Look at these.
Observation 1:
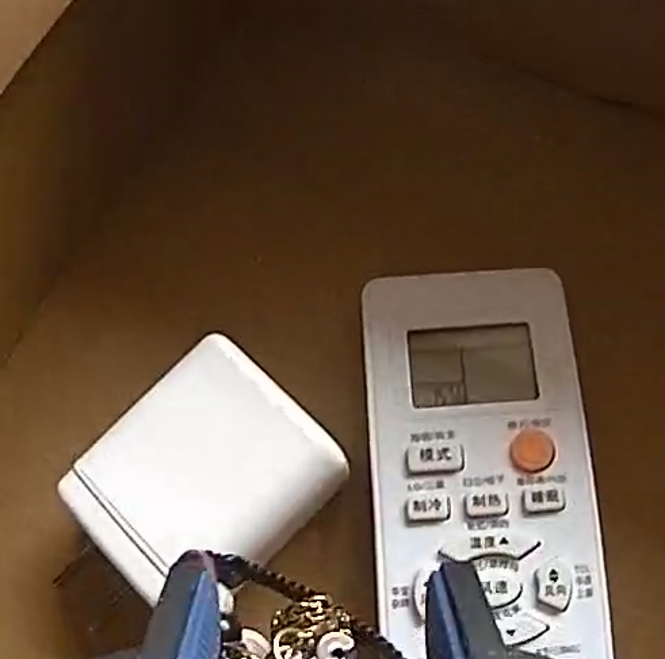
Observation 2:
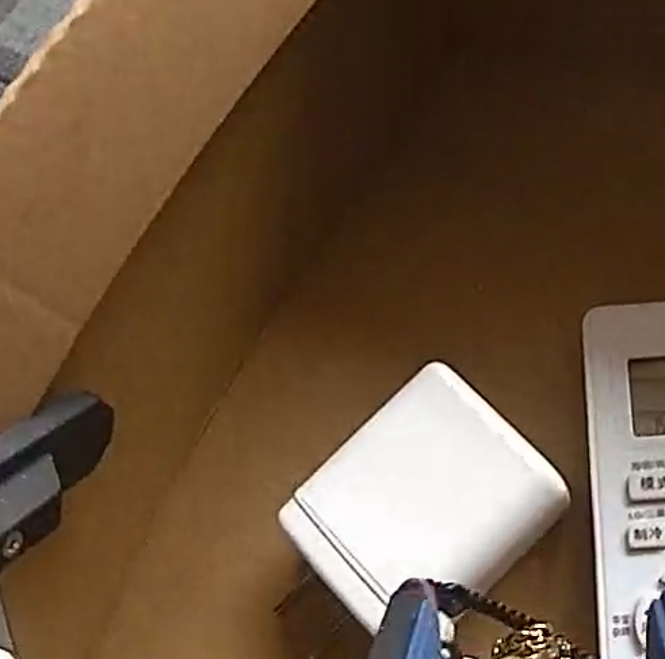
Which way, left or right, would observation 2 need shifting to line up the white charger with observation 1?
Left
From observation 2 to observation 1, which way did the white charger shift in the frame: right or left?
Left
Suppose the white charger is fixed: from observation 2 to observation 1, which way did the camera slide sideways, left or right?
Right
